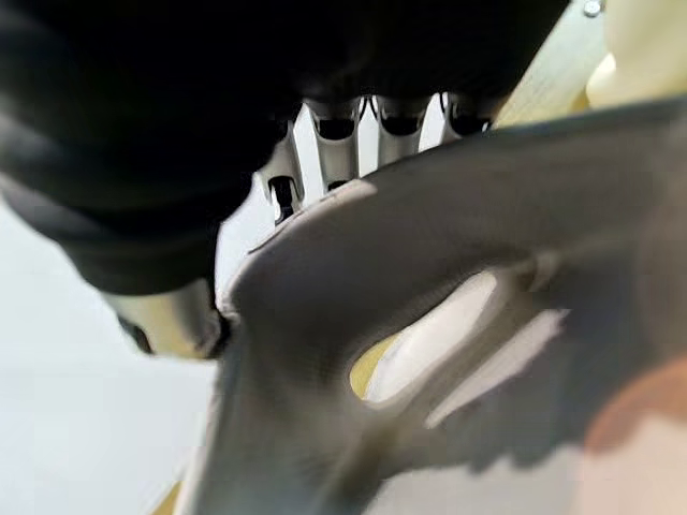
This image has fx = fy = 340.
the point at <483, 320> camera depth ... 12.3 cm
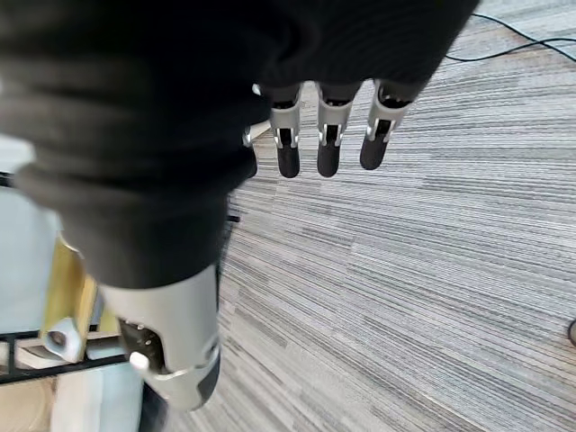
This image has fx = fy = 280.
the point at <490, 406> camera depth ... 50.0 cm
